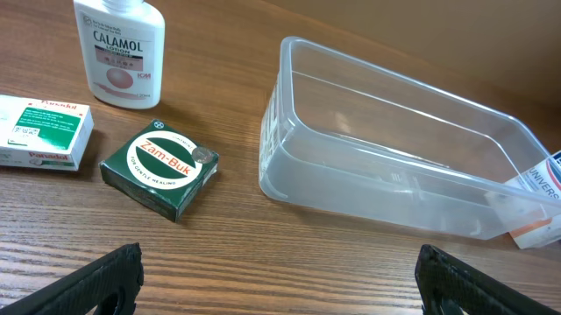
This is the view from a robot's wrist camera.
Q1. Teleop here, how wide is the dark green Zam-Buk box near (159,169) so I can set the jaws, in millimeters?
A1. around 65 mm

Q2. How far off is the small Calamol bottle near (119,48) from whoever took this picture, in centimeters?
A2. around 22.1 cm

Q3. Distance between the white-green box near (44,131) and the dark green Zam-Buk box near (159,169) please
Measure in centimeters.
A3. around 8.1 cm

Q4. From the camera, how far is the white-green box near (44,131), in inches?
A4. around 7.8 in

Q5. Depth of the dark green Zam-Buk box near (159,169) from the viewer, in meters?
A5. around 0.216 m

